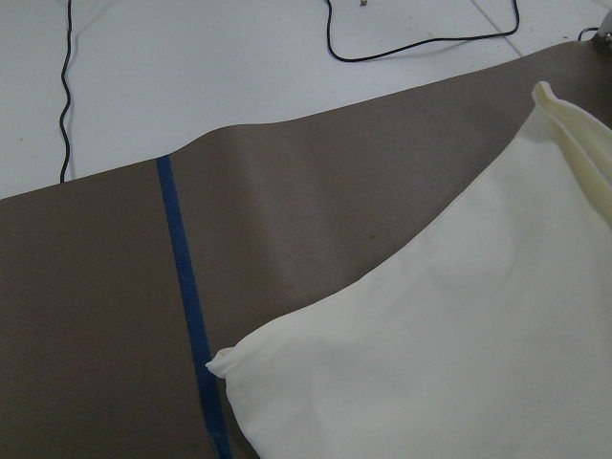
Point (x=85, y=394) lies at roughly 24.7 centimeters from the camera.
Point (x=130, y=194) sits 31.8 centimeters from the camera.
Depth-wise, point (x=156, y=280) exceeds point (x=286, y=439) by 5.1 centimeters.
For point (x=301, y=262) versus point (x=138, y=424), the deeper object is point (x=301, y=262).
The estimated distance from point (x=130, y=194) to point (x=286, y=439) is 19.7 centimeters.
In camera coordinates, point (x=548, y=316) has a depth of 25.8 centimeters.
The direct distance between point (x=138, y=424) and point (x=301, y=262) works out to 12.9 centimeters.
